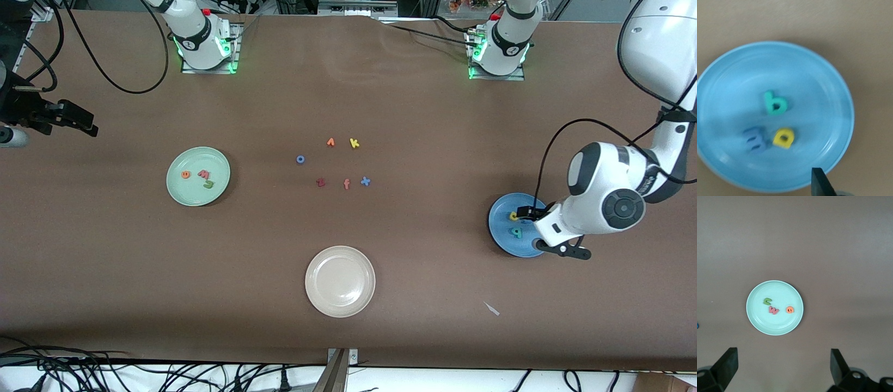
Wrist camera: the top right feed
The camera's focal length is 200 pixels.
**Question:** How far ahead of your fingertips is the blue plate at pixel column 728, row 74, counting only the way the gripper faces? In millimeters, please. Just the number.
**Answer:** 78

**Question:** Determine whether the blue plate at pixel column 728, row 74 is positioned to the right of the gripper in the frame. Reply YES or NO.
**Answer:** NO.

